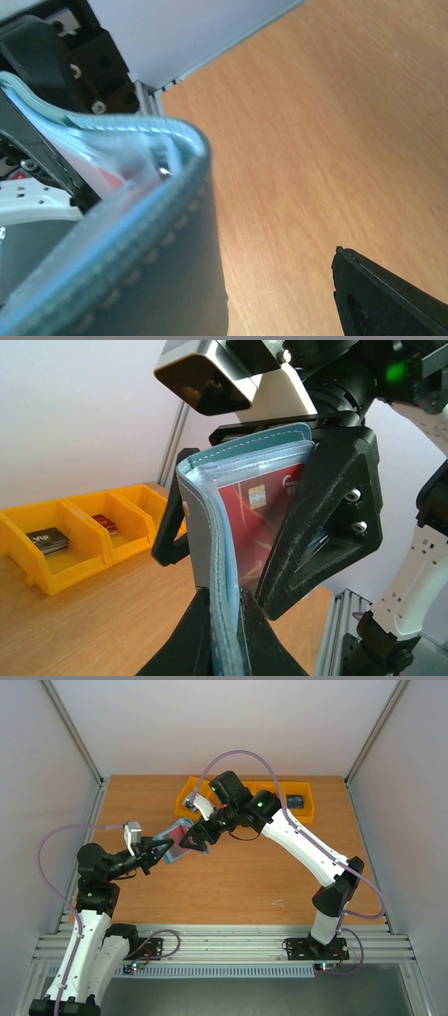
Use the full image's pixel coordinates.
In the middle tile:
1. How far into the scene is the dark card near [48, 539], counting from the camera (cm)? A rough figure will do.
53 centimeters
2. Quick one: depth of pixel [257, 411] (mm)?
167 millimeters
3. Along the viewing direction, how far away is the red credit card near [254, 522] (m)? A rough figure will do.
0.13 meters
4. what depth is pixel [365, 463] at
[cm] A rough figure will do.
12 centimeters
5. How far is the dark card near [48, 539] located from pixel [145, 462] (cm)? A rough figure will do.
45 centimeters
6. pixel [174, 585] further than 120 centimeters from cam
nope
